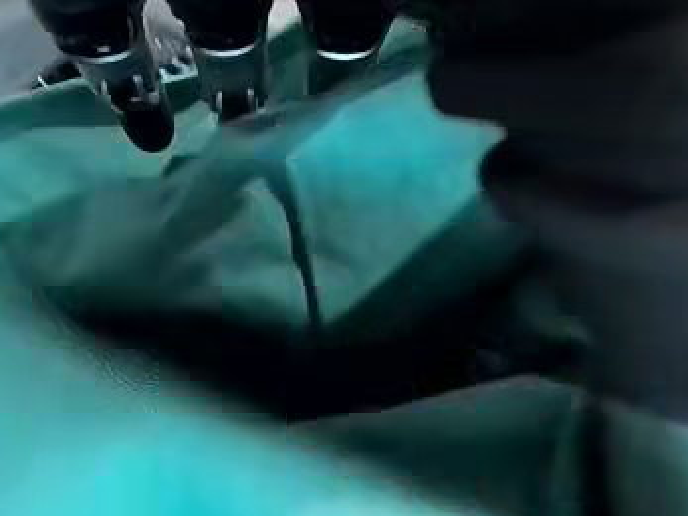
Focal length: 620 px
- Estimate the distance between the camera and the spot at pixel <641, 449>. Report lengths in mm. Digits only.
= 75
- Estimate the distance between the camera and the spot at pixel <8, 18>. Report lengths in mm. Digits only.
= 363
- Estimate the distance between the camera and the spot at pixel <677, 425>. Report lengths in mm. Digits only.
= 71
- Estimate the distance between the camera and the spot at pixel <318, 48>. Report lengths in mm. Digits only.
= 122
